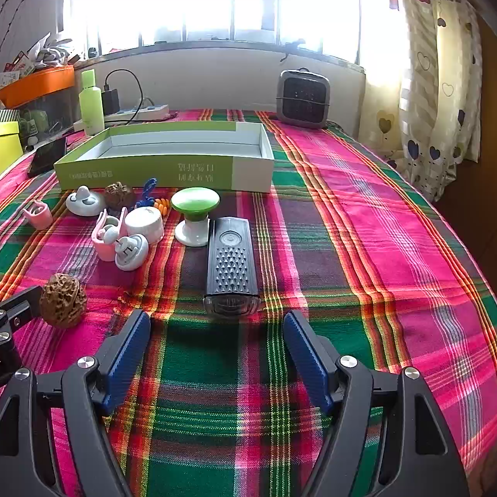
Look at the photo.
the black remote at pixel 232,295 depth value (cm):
11.1
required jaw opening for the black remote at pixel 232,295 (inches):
1.0
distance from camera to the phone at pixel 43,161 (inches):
12.2
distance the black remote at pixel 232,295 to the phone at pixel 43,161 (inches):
16.0
